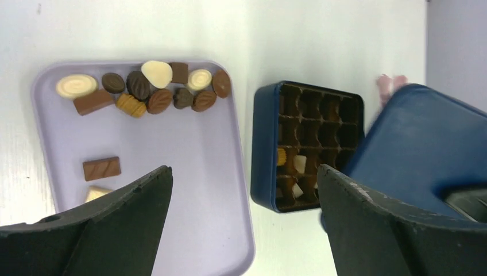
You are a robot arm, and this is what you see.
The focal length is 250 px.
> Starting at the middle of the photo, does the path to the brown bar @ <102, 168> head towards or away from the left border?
Towards.
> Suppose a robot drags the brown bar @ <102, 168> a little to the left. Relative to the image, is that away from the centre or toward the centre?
Away from the centre.
